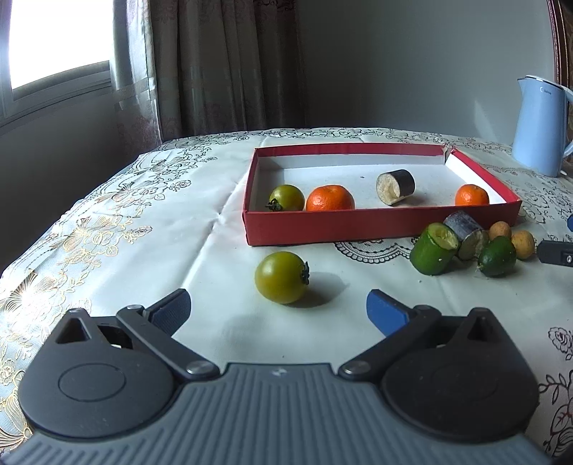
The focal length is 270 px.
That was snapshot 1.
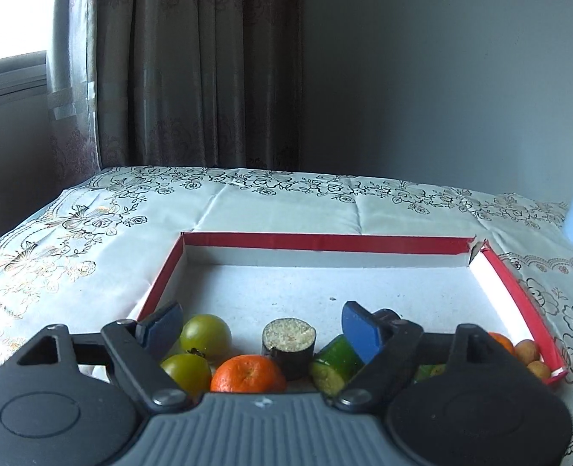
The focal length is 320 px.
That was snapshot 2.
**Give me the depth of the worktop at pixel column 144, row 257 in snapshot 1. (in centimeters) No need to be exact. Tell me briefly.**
23 cm.

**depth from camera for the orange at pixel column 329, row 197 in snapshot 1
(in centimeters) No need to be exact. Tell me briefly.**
The orange at pixel column 329, row 197 in snapshot 1 sits about 23 cm away.

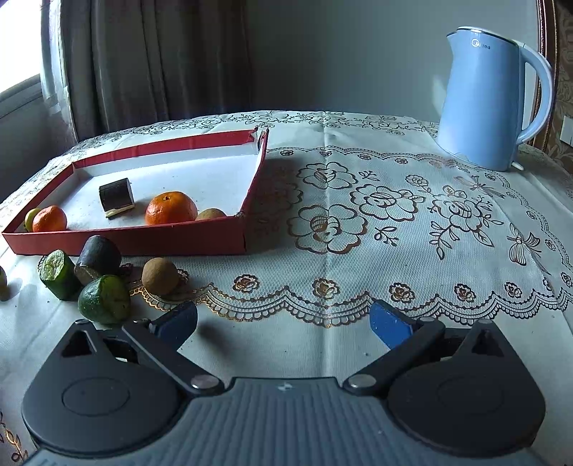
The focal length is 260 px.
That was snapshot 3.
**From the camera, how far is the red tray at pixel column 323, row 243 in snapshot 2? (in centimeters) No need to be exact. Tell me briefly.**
About 30 cm.

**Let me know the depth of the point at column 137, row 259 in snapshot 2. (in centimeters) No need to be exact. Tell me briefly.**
That's 31 cm.

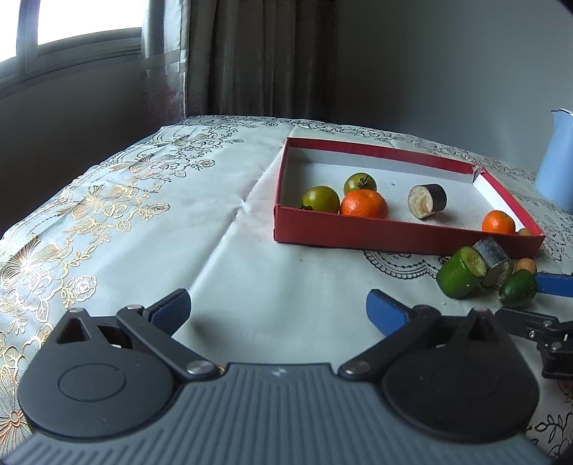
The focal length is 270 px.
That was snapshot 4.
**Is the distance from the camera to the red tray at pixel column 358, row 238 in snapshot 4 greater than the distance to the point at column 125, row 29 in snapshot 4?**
no

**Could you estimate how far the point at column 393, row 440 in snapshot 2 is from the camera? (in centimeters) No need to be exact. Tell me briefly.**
It's 5 cm away.

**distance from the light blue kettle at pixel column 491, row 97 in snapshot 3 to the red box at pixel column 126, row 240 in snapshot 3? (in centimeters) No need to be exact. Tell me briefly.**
About 49 cm, straight-line.

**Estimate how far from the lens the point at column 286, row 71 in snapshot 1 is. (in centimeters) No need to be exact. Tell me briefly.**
It's roughly 113 cm from the lens.

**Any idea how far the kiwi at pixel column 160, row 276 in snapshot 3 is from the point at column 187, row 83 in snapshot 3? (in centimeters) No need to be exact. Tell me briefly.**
It's about 96 cm.

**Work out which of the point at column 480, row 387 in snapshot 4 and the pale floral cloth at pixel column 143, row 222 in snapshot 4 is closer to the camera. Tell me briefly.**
I'd say the point at column 480, row 387 in snapshot 4.

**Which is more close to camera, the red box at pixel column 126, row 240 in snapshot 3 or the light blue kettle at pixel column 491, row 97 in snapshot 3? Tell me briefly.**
The red box is in front.

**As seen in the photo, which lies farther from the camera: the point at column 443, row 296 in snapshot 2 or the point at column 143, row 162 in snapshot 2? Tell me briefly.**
Probably the point at column 143, row 162 in snapshot 2.

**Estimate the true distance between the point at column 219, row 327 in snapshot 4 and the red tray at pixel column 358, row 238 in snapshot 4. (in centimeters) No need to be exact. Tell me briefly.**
approx 12 cm

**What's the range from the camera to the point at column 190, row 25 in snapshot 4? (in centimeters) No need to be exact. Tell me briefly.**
52 cm or so.

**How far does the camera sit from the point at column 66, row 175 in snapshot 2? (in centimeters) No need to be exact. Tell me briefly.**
Approximately 59 cm.

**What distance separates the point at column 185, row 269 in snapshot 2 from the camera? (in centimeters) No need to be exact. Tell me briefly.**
Close to 29 cm.

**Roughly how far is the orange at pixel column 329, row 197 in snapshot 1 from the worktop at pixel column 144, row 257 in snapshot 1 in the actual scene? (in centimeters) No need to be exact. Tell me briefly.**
About 18 cm apart.

